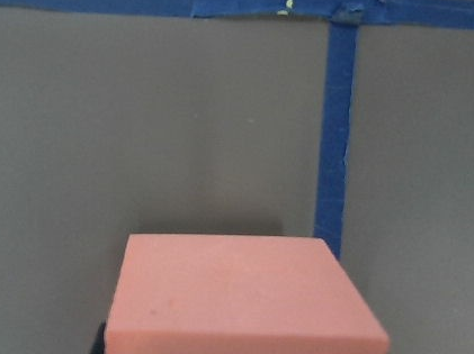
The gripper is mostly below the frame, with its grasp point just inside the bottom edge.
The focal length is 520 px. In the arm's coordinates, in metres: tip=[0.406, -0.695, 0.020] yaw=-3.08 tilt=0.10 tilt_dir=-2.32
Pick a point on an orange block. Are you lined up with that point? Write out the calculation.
Orange block: pixel (234, 330)
Going straight down, the gripper lands at: (229, 346)
Offset right in the image ≈ -0.004 m
Offset up in the image ≈ 0.019 m
Image right, in the arm's axes = (cos(yaw), sin(yaw)) = (cos(-3.08), sin(-3.08)) = (-0.998, -0.062)
Image up, in the arm's axes = (-sin(yaw), cos(yaw)) = (0.062, -0.998)
Move = offset right × image right + offset up × image up = -0.004 × (-0.998, -0.062) + 0.019 × (0.062, -0.998) = (0.005, -0.019) m
Goal = tip + move = (0.406, -0.695) + (0.005, -0.019) = (0.411, -0.714) m
Distance to move = √(0.005² + (-0.019)²) = 0.01965 m
Lined up (within 0.02 m)? 0.01965 < 0.02, so yes
